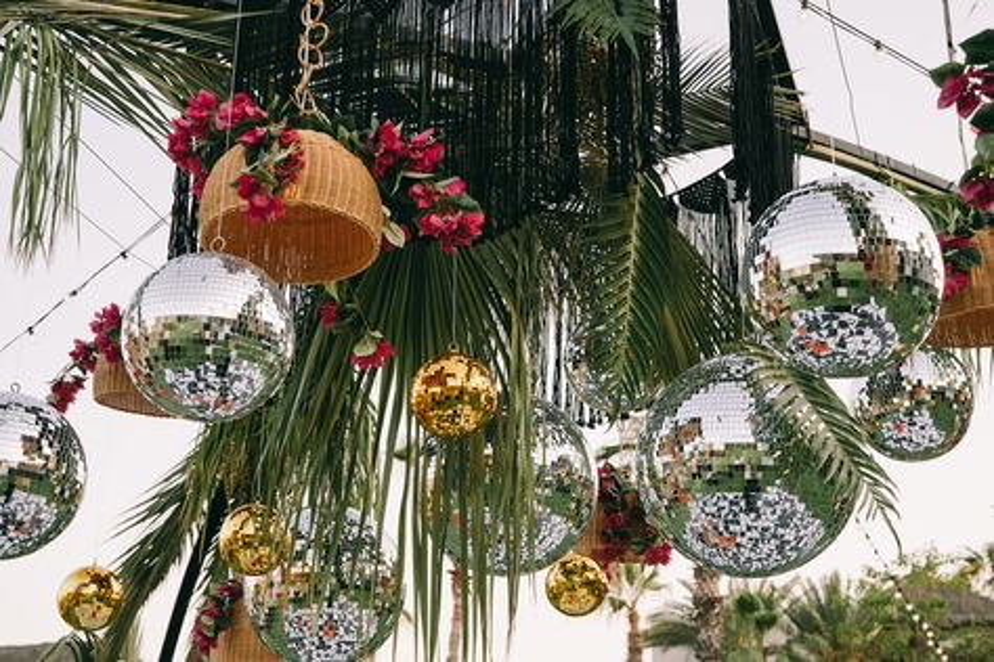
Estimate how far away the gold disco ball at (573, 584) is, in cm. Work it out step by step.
Edge pixels: (576, 553), (576, 617)
Real span ≈ 19.3 cm
Span in pixels = 617 − 553 = 64 px
Focal length ≈ 1260 px
Distance from the camera = focal length × real span ÷ span in pixels = 1260 × 19.3 ÷ 64 = 380.0 cm
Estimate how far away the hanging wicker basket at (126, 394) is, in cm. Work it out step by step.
Edge pixels: (93, 399), (169, 415)
Real span ≈ 18.9 cm
Span in pixels = √((169 − 93)² + (415 − 399)²) = 78 px
Distance from the camera = focal length × real span ÷ span in pixels = 1260 × 18.9 ÷ 78 = 305.3 cm
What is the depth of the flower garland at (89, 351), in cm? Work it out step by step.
Edge pixels: (120, 308), (49, 403)
Real span ≈ 34.3 cm
Span in pixels = √((120 − 49)² + (403 − 308)²) = 119 px
Distance from the camera = focal length × real span ÷ span in pixels = 1260 × 34.3 ÷ 119 = 363.2 cm
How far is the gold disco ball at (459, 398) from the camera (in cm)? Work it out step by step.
Edge pixels: (409, 393), (497, 393)
Real span ≈ 17.0 cm
Span in pixels = 497 − 409 = 88 px
Distance from the camera = focal length × real span ÷ span in pixels = 1260 × 17.0 ÷ 88 = 243.4 cm
